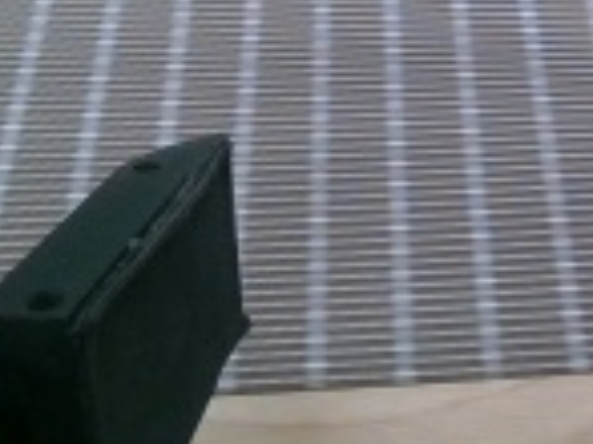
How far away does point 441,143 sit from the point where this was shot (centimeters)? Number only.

14.6

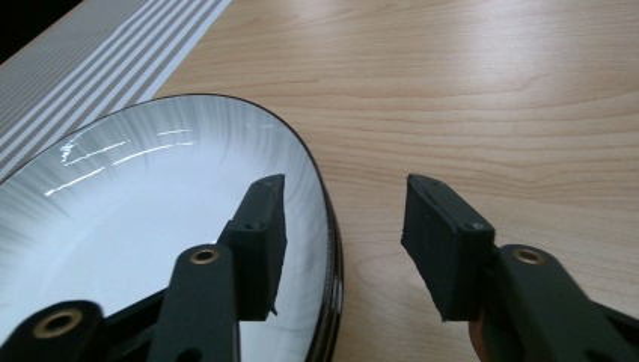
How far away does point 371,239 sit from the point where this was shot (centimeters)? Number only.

15.0

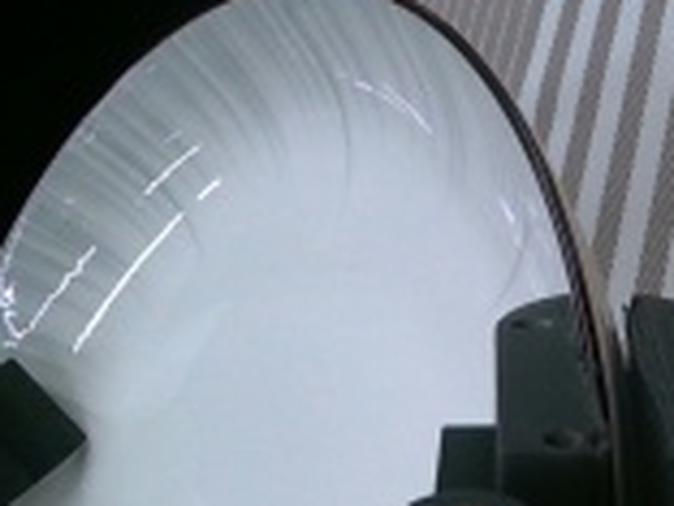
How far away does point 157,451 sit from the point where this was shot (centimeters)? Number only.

19.6

